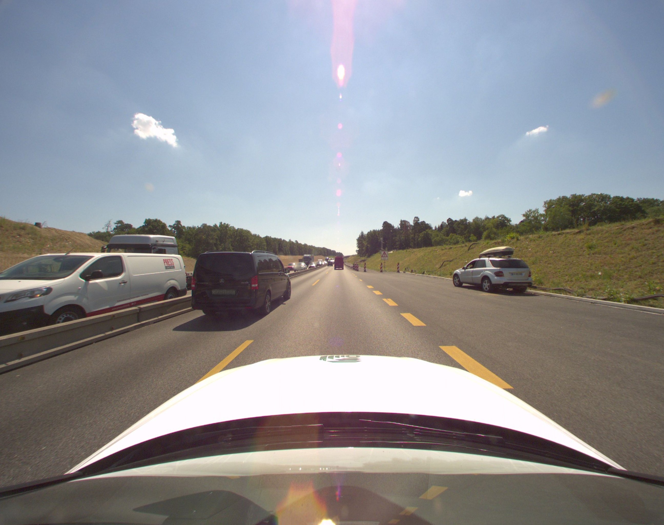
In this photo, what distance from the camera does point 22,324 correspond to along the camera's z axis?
5.22m

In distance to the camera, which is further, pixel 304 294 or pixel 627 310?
pixel 304 294

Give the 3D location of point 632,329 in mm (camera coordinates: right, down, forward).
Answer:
(6607, 1498, 5542)

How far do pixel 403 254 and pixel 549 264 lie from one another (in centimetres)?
3904

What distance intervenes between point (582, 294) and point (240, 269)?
12.8m

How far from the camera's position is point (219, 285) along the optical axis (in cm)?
584

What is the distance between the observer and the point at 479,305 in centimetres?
859

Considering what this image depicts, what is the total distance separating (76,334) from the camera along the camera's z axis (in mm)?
4613

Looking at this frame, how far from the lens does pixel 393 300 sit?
9815 millimetres

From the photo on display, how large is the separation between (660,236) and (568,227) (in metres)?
6.94

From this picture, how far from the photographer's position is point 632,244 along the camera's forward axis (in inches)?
450

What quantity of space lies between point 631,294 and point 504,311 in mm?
5923

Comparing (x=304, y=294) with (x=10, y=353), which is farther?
(x=304, y=294)

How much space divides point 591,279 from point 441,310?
911 centimetres

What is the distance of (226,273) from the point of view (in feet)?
19.1

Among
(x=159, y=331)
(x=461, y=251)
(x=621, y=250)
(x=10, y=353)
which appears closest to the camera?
(x=10, y=353)

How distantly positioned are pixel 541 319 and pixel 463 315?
1801mm

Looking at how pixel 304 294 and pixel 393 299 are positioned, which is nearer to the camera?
pixel 393 299

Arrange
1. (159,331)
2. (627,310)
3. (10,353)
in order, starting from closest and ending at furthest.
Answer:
(10,353) < (159,331) < (627,310)

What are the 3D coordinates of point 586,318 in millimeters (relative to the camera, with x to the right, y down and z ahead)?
(6581, 1501, 6545)

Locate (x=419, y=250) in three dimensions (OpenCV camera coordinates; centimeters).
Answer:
(1510, -185, 4547)

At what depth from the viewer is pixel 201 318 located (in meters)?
6.83

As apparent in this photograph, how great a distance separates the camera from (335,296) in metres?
11.3
